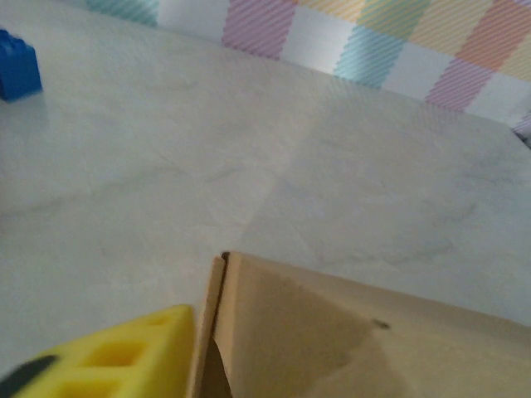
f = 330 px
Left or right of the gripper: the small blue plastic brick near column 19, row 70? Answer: left
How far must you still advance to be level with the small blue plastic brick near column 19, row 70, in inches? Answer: 8.1 inches
